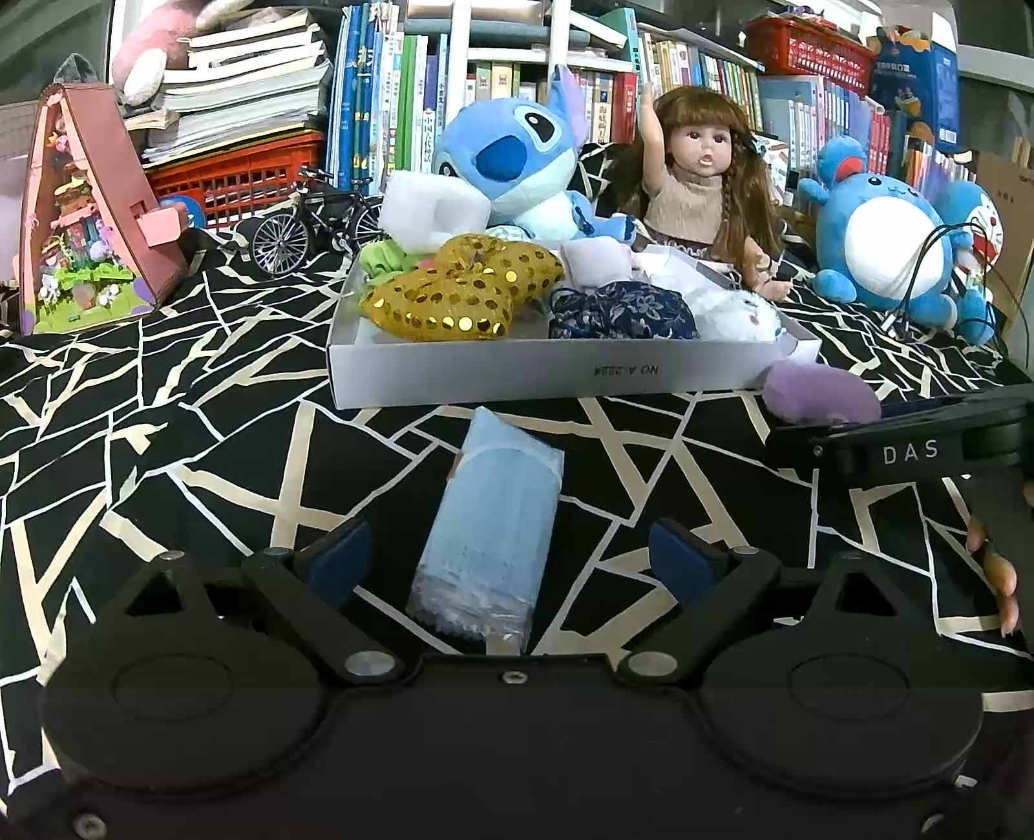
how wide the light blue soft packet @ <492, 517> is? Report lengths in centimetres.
3.8
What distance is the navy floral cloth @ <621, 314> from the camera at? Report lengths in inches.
10.4
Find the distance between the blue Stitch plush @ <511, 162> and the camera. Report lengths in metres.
0.383
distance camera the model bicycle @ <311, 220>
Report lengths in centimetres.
42.6
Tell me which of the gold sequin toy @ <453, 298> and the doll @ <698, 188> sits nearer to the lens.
gold sequin toy
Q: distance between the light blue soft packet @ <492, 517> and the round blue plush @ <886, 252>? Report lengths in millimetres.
558
